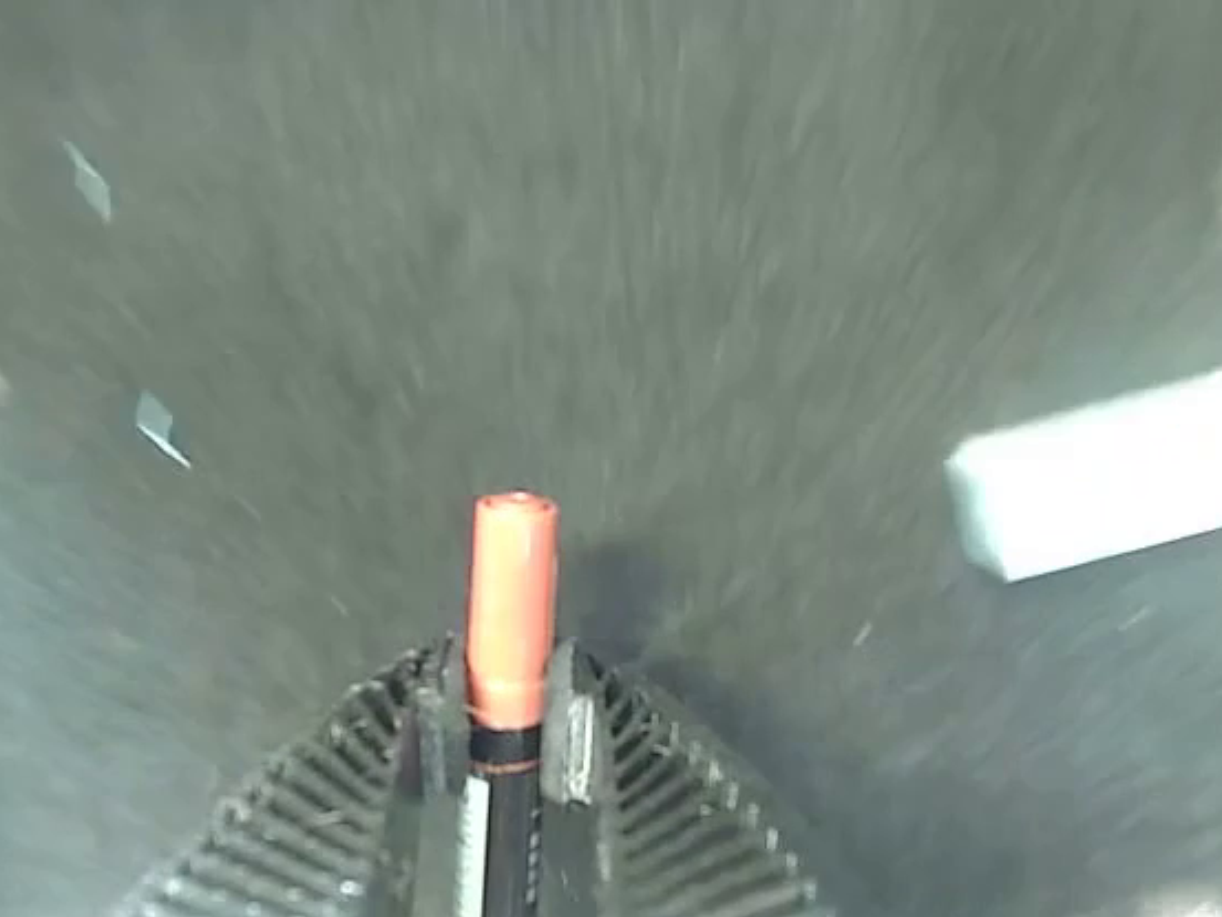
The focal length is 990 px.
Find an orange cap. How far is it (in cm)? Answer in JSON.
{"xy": [511, 577], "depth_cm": 12.8}
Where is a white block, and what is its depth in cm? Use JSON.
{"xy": [1110, 489], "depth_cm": 15.4}
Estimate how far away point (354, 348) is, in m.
0.153
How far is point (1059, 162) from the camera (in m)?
0.144
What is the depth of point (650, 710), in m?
0.122
